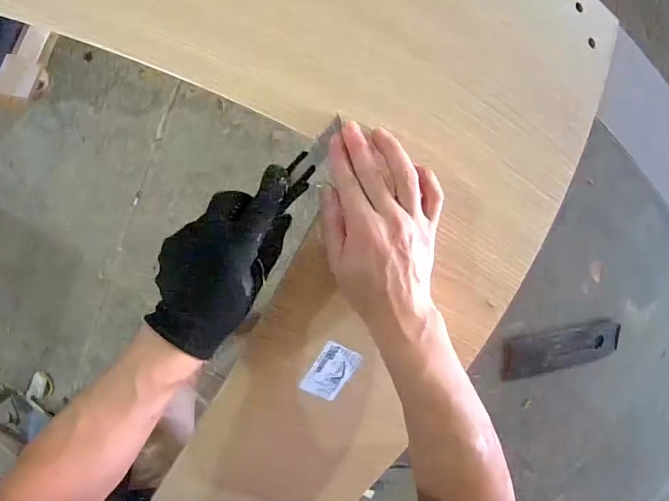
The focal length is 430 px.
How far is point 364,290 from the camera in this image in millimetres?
350

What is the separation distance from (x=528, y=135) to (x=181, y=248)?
0.35 meters

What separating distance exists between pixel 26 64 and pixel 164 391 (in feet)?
3.02

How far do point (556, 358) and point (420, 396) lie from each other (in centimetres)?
23.7

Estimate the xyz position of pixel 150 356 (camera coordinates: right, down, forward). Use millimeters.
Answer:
(-147, 88, 322)

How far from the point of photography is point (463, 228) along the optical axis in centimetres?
40.2

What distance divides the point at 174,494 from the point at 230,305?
0.991ft

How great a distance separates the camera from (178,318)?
330 mm

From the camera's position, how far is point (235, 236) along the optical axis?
0.34m

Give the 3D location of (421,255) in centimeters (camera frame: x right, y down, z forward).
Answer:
(7.2, 0.4, 35.0)

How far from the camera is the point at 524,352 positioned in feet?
1.49

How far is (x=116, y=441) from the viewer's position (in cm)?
30.1

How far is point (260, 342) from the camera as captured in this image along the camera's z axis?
40.6cm

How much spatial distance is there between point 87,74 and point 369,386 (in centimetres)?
113.8

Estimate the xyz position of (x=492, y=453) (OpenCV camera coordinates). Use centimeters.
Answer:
(14.5, 16.6, 32.2)

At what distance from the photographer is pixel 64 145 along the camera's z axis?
1041 millimetres

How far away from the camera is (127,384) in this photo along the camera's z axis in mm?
308
